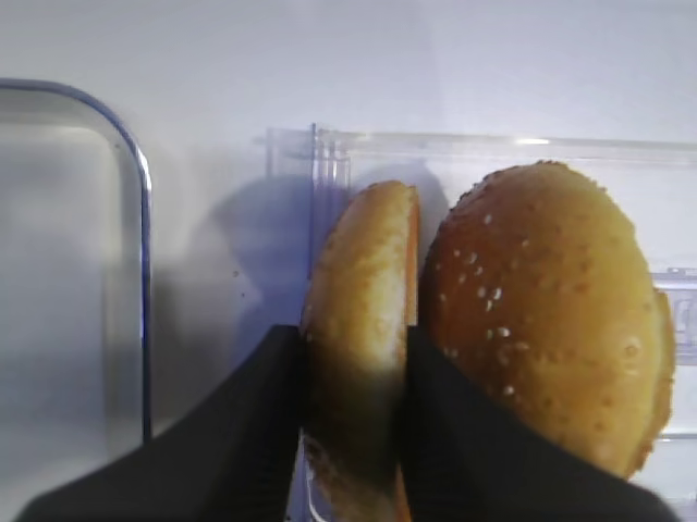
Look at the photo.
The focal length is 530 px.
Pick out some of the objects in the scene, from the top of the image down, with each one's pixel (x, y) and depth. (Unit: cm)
1. clear plastic container: [655, 184], 20.9 cm
2. clear glass tray: [75, 185], 18.2 cm

